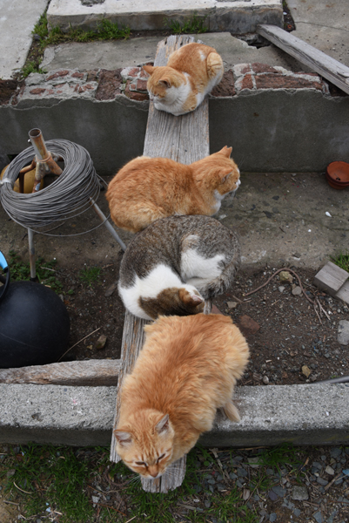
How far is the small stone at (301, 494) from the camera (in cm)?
211.3
